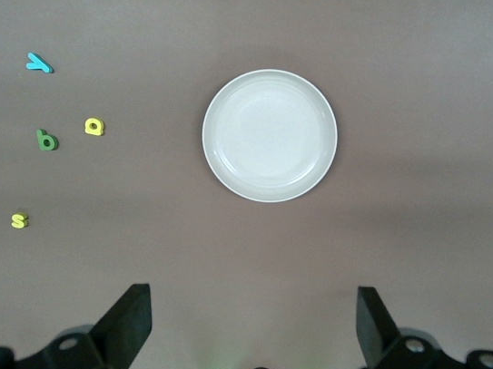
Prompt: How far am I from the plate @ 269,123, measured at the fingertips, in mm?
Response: My estimate: 387 mm.

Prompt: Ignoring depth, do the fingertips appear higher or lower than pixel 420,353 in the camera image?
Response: In the camera image, the fingertips appear higher than pixel 420,353.

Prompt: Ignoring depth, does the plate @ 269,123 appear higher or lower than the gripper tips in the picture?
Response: The plate @ 269,123 is higher in the picture.

